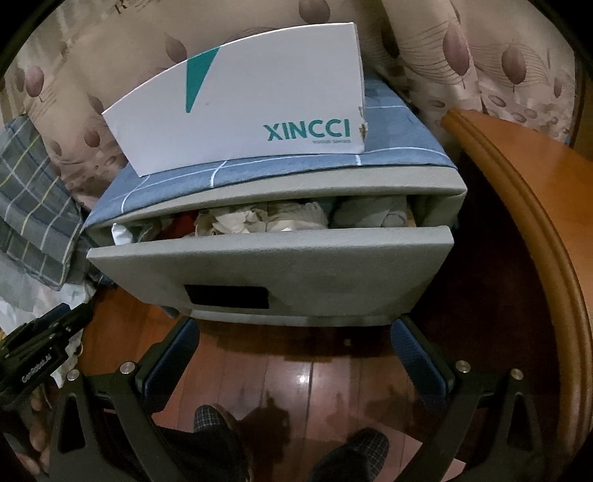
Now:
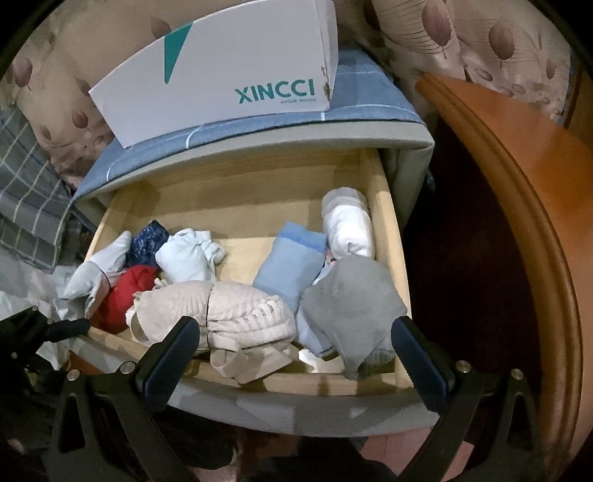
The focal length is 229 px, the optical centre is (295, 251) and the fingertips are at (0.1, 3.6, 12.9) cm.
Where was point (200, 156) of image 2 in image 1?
[227, 197]
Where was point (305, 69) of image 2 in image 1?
[341, 108]
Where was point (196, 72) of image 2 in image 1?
[222, 103]
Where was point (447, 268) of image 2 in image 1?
[470, 304]
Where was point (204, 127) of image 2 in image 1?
[230, 163]
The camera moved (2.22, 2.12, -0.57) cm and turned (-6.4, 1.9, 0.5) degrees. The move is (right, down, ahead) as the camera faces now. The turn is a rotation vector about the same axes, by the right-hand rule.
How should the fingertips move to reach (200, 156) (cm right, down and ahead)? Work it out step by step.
Same point in image 1: (227, 197)
Lens distortion: too large to triangulate
Depth by eye ≈ 18.1 cm
Right of the camera ≈ -8.6 cm
Down from the camera ≈ -8.6 cm
From the fingertips = (right, down, depth) - fingertips = (-8.6, -8.6, 18.1) - (0.1, 3.6, 12.9) = (-8.7, -12.2, 5.2) cm
If I closed now, would that point be between the fingertips? no
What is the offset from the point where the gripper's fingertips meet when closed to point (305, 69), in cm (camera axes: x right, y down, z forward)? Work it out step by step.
Same point in image 1: (341, 108)
Lens distortion: too large to triangulate
Depth by eye ≈ 14.2 cm
Right of the camera ≈ 0.9 cm
Down from the camera ≈ -14.7 cm
From the fingertips = (right, down, depth) - fingertips = (0.9, -14.7, 14.2) - (0.1, 3.6, 12.9) = (0.8, -18.3, 1.3) cm
If I closed now, would that point be between the fingertips? no
